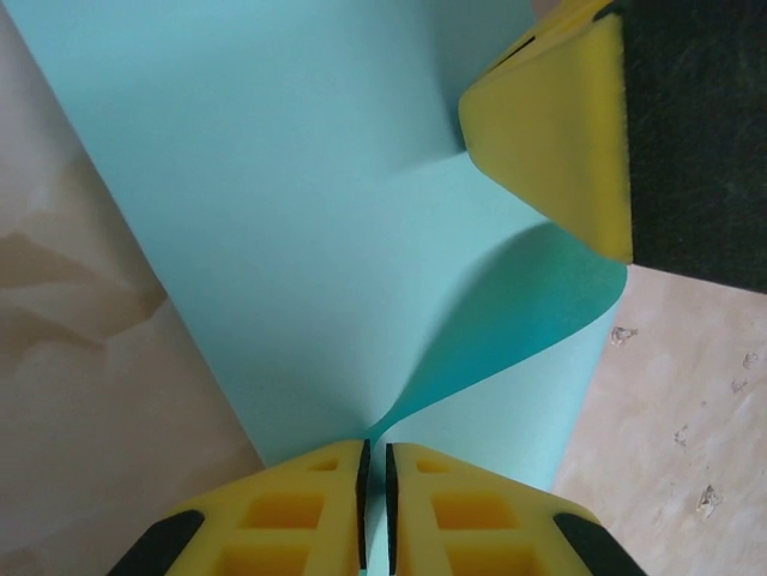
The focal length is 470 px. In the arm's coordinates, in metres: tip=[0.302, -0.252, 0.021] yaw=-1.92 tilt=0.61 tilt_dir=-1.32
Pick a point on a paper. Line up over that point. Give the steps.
Paper: pixel (350, 275)
Where the gripper would land: (367, 454)
Offset right in the picture ≈ -0.003 m
Offset up in the picture ≈ 0.037 m
Picture right, in the arm's axes = (cos(yaw), sin(yaw)) = (cos(-1.92), sin(-1.92)) = (-0.342, -0.940)
Picture up, in the arm's axes = (-sin(yaw), cos(yaw)) = (0.940, -0.342)
Move = offset right × picture right + offset up × picture up = -0.003 × (-0.342, -0.940) + 0.037 × (0.940, -0.342) = (0.036, -0.010) m
Goal = tip + move = (0.302, -0.252) + (0.036, -0.010) = (0.338, -0.262) m
Distance to move = √(0.036² + (-0.010)²) = 0.037 m
Lined up to begin with (within 0.02 m)? 0.037 ≥ 0.02, so no
